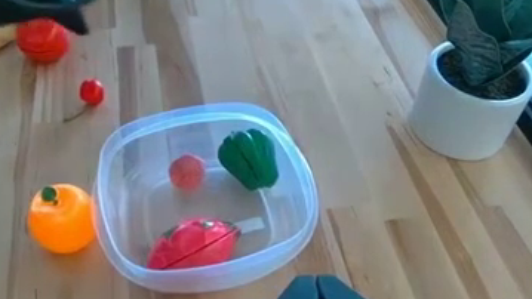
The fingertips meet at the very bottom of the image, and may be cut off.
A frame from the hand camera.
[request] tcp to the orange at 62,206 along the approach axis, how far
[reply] 255 millimetres.
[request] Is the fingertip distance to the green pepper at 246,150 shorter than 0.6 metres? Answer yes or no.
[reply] Yes.
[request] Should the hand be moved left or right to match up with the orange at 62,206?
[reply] Left.
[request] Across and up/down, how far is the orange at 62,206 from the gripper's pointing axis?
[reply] Left 172 millimetres and down 70 millimetres.
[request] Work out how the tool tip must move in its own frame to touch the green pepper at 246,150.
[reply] Left 31 millimetres, down 38 millimetres and forward 311 millimetres.
